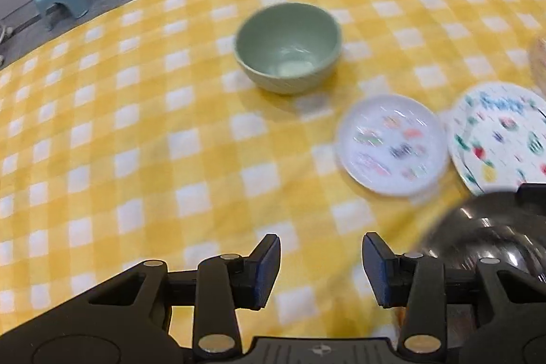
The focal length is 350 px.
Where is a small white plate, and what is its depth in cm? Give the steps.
Position in the image: (392, 145)
Endpoints: (343, 118), (442, 172)
Apparent size = √((442 − 343)² + (172 − 118)²) = 113 px
Actual size ≈ 10.1 cm
Distance from the camera = focal length × actual size / apparent size = 350 × 10.1 / 113 = 31.3 cm
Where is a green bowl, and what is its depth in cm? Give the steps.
Position in the image: (288, 58)
Endpoints: (237, 59), (341, 38)
Apparent size = √((341 − 237)² + (59 − 38)²) = 106 px
Actual size ≈ 9.8 cm
Distance from the camera = focal length × actual size / apparent size = 350 × 9.8 / 106 = 32.4 cm
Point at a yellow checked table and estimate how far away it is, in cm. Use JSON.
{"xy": [131, 150], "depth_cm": 32.0}
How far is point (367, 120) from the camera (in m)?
0.325
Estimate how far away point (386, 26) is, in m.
0.387
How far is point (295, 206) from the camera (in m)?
0.295
